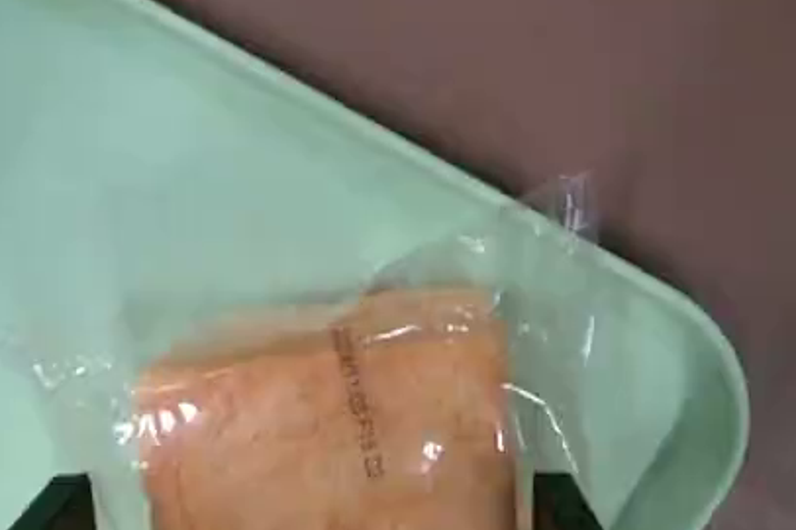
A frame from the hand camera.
Using the gripper's own axes, the move from the fingertips to the bread pack seen at <340, 474> is 0 centimeters right, 1 centimeter up and 1 centimeter back.
